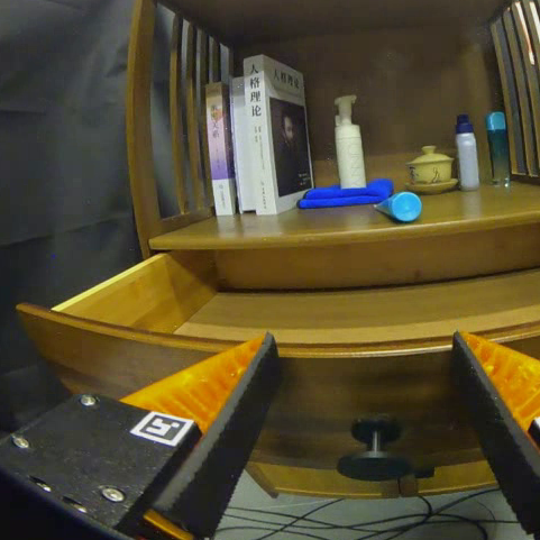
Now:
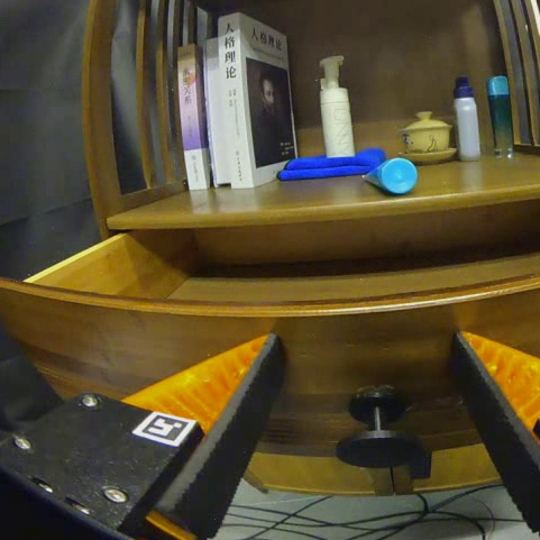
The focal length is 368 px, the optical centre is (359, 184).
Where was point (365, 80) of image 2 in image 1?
[374, 115]
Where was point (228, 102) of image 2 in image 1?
[253, 138]
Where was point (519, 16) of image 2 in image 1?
[515, 53]
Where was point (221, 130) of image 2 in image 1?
[247, 163]
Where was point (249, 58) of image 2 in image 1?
[272, 98]
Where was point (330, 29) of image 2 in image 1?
[342, 66]
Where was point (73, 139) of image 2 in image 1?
[96, 163]
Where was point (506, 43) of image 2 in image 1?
[504, 79]
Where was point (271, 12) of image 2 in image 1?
[288, 51]
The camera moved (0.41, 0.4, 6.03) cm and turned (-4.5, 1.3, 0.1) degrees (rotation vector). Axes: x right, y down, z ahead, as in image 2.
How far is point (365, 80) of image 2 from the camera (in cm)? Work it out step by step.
In image 1: (374, 115)
Lens distortion: too large to triangulate
Depth ≈ 63.0 cm
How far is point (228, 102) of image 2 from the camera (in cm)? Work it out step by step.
In image 1: (253, 138)
Lens distortion: too large to triangulate
Depth ≈ 45.1 cm
